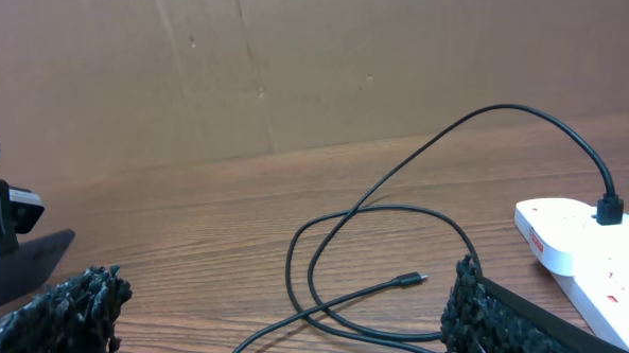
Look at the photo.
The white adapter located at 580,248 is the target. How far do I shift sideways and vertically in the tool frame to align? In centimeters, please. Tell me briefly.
Go 21.4 centimeters to the right and 9.1 centimeters down.
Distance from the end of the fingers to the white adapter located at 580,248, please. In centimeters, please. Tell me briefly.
Something like 26.7 centimeters.
